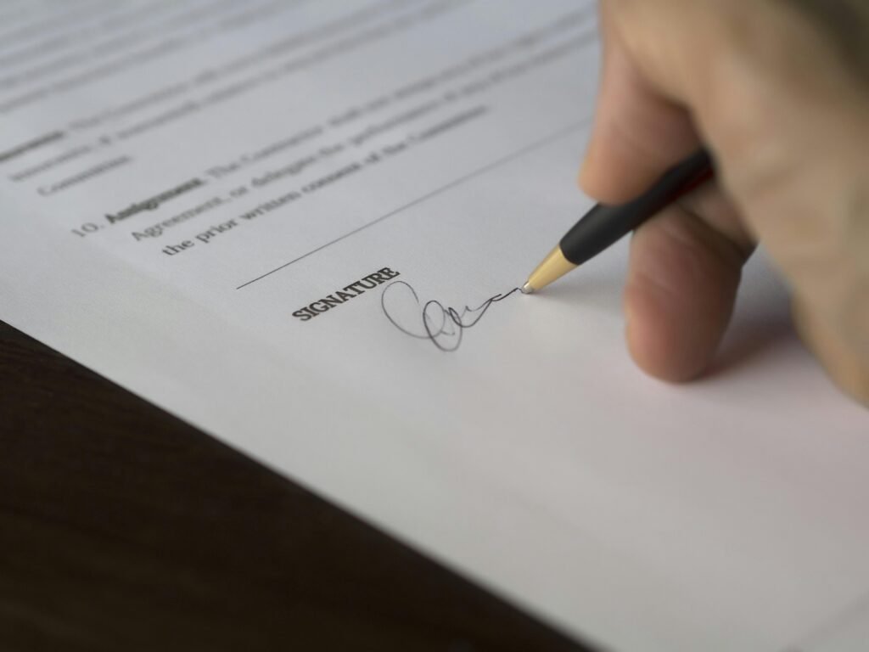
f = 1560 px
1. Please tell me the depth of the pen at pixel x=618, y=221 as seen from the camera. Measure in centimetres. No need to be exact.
31 centimetres
